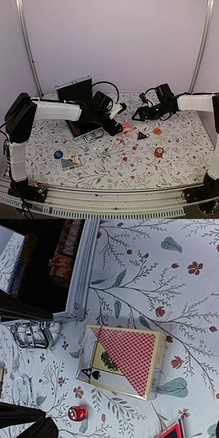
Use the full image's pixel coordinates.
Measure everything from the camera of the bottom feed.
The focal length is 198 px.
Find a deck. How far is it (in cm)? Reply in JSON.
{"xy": [123, 360], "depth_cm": 19.0}
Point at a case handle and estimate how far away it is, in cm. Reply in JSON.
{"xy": [33, 334], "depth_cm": 28.8}
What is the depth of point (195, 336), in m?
0.182
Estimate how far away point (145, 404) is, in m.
0.190
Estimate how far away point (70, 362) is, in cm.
25.1
